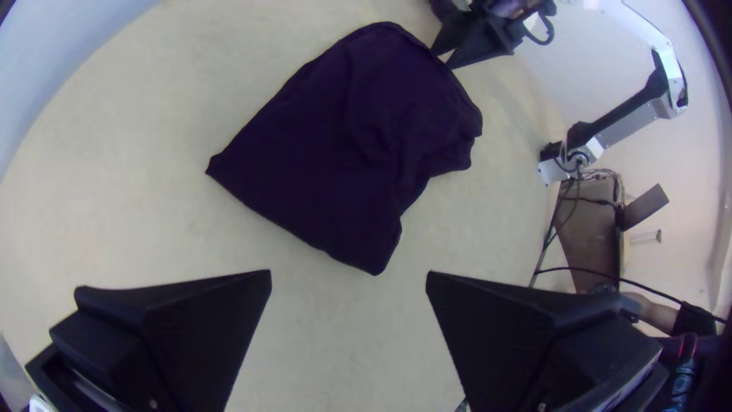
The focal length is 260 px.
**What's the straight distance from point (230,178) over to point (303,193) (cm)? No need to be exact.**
About 7 cm.

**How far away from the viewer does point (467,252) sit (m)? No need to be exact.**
About 0.34 m.

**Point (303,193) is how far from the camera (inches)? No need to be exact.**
About 10 in.

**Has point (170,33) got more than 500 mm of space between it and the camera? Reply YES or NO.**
NO.

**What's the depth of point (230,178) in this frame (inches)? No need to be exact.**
About 9 in.

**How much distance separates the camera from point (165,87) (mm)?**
About 223 mm.

